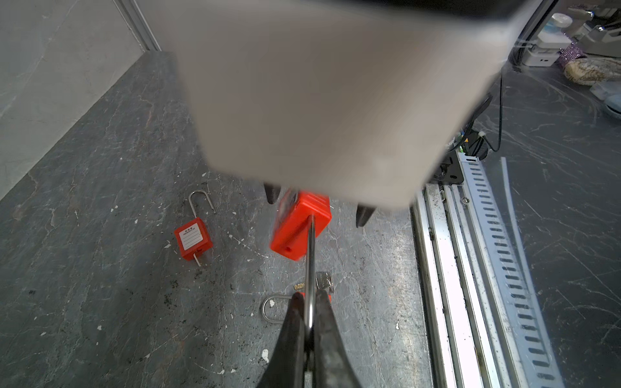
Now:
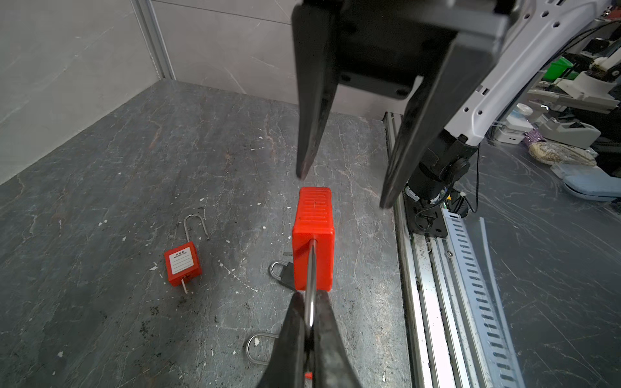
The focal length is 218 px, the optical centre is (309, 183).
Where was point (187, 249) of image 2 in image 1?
[195, 225]
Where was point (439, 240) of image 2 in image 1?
[454, 187]
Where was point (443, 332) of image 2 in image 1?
[458, 279]
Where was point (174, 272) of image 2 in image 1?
[185, 247]
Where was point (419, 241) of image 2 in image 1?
[432, 191]
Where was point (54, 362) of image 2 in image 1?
[95, 335]
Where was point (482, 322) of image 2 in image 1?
[500, 265]
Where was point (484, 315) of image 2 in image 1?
[502, 258]
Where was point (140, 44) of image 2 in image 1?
[114, 15]
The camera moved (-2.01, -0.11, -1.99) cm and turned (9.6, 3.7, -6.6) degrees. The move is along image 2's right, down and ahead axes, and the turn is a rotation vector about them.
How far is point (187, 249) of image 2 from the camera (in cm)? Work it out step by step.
Same point in image 1: (195, 225)
Lens distortion: small
With the camera's turn undone = (195, 225) rotated by (-9.6, -3.7, 6.6) degrees = (164, 251)
Shift in x = 164 − 187 = -23 px
Pixels from centre = 164 − 309 = -145 px
Depth = (focal length × move right − pixels from centre × move ahead) / shift = (218 × (-2.01) − (-145) × (-1.99)) / (-23) = (-438.18 − 288.55) / (-23) = -726.73 / (-23) = 31.6 cm
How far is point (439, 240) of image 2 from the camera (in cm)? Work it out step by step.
Same point in image 1: (454, 187)
Lens distortion: small
With the camera's turn undone = (454, 187) rotated by (-9.6, -3.7, 6.6) degrees = (434, 239)
Shift in x = 434 − 439 = -5 px, too small to triangulate
Depth by eye ≈ 39.8 cm
